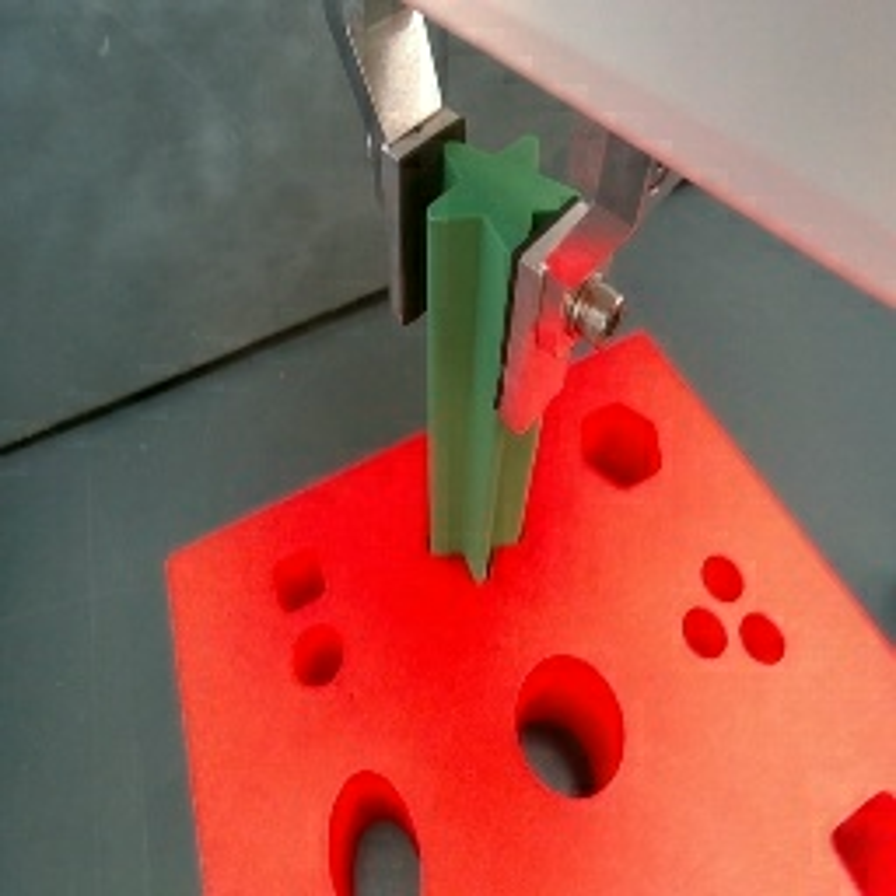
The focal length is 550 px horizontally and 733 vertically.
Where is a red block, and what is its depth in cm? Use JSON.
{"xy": [456, 719], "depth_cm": 18.4}
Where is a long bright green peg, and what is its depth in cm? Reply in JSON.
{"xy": [467, 369], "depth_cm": 15.2}
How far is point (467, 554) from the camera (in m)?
0.207
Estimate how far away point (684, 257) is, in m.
0.378
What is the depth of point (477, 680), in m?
0.190
